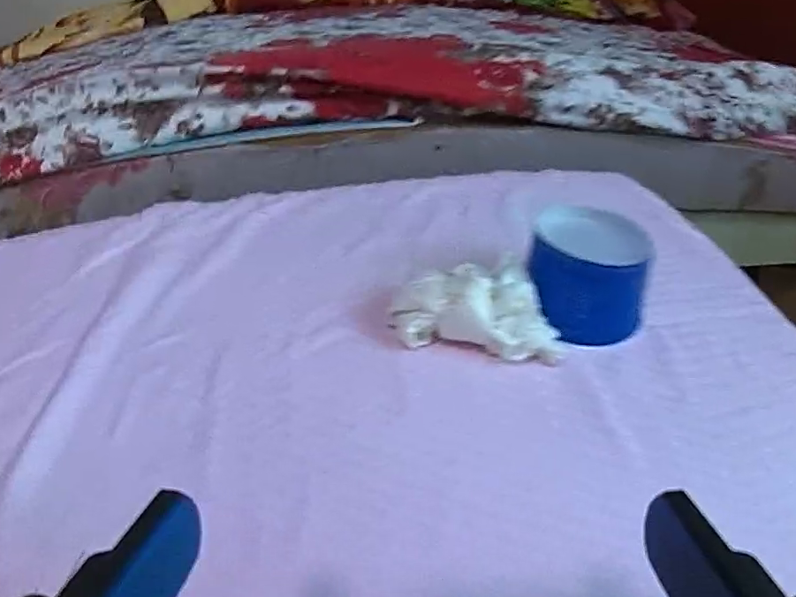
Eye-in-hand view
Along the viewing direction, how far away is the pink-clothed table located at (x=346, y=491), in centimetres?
22.0 cm
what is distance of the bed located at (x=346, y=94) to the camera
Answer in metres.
0.466 m
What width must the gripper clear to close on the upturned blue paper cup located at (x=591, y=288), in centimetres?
6.8 cm
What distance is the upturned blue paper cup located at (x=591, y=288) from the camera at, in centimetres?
27.6 cm
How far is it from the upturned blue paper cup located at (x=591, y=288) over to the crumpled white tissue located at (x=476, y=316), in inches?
2.5 in
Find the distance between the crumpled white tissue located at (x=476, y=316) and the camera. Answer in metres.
0.270 m
